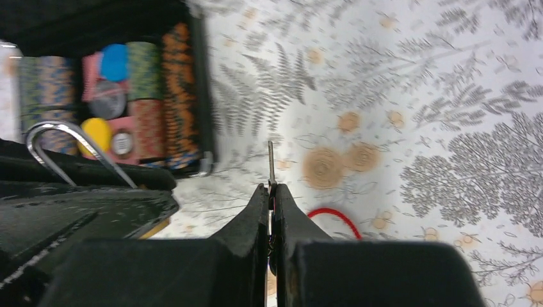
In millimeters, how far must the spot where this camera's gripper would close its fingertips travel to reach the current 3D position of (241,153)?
178

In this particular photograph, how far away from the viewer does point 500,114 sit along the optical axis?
0.247m

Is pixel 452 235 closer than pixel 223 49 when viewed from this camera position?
Yes

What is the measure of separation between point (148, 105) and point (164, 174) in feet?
0.630

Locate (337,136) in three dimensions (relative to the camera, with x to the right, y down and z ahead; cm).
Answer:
(6.6, -2.1, 29.0)

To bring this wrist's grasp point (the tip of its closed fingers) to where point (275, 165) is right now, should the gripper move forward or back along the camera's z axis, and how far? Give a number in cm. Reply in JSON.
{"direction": "forward", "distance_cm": 16.0}

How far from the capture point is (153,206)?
0.132 m

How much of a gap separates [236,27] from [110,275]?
342 mm

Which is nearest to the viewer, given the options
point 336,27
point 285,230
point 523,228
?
point 285,230

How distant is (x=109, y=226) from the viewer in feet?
0.413

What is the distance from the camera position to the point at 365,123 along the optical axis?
282mm

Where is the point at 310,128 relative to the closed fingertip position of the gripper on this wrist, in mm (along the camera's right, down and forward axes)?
(40, -48, 149)

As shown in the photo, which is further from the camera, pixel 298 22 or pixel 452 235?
pixel 298 22

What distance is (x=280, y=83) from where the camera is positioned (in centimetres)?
31.0

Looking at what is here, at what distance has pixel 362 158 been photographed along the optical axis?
0.282m

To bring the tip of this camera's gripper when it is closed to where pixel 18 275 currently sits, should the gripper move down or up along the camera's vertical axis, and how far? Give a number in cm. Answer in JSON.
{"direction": "down", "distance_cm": 3.2}

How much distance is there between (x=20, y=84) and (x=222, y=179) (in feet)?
1.030

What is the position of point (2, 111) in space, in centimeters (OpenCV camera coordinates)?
(-44.9, -7.5, 45.4)

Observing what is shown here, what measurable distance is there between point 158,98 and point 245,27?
13.2 cm

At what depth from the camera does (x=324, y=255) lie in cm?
3.3

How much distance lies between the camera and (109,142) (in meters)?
0.350

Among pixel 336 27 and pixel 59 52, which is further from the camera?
pixel 59 52

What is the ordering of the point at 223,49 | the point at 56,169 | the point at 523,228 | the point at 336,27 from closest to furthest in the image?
the point at 56,169
the point at 523,228
the point at 336,27
the point at 223,49

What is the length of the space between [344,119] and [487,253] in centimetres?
17.9

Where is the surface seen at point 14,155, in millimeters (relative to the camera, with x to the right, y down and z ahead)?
(-116, -1, 122)

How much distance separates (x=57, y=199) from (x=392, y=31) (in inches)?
11.85

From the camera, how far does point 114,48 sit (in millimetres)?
354
